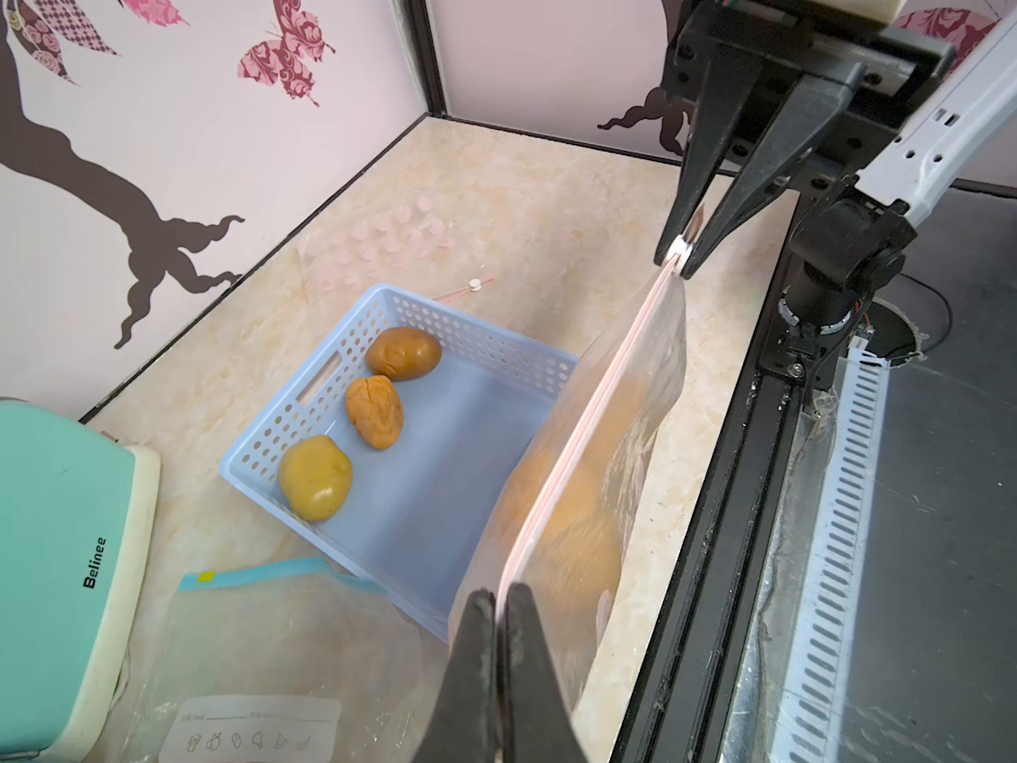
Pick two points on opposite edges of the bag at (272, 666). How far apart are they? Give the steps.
Physical size: about 25.0 cm
Opposite edges: (153, 666), (421, 666)
Apparent size = 421 - 153 = 268 px
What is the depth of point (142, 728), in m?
0.370
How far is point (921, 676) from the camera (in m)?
0.324
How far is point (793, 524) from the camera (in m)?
0.392
